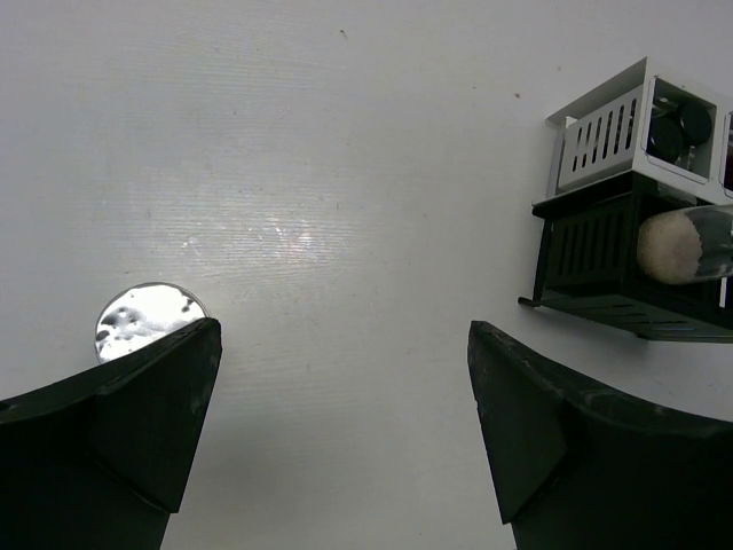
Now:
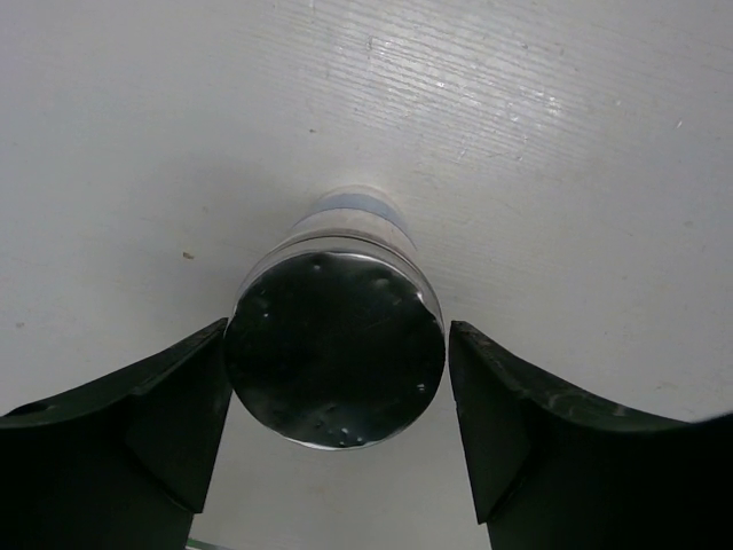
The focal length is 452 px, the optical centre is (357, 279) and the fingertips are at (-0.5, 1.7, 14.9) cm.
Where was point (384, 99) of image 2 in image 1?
[168, 241]
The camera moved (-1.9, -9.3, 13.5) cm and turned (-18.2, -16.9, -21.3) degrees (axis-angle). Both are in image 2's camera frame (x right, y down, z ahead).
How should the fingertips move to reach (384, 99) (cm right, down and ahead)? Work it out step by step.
Match in image 1: (168, 241)
Lens distortion: small
Without the rotation = (168, 241) rotated by (18.2, 16.9, 21.3) degrees = (352, 52)
Disparity in y = 52 - 99 = -47 px
Pixels from centre = 52 - 279 = -227 px
Depth = (focal length × move down - pixels from centre × move ahead) / disparity = (452 × (-9.3) - (-227) × 13.5) / (-47) = (-4203.6 - (-3064.5)) / (-47) = -1139.1 / (-47) = 24.2 cm
Right of the camera = (x - centre x) × depth / focal length = (384 - 357) × 24.2 / 452 = 1.4 cm
Down from the camera = (y - centre y) × depth / focal length = (99 - 279) × 24.2 / 452 = -9.6 cm
Offset = (right, down, depth) - fingertips = (1.4, -9.6, 24.2) - (-0.5, 1.7, 14.9) = (1.9, -11.3, 9.3) cm
Between the fingers? no
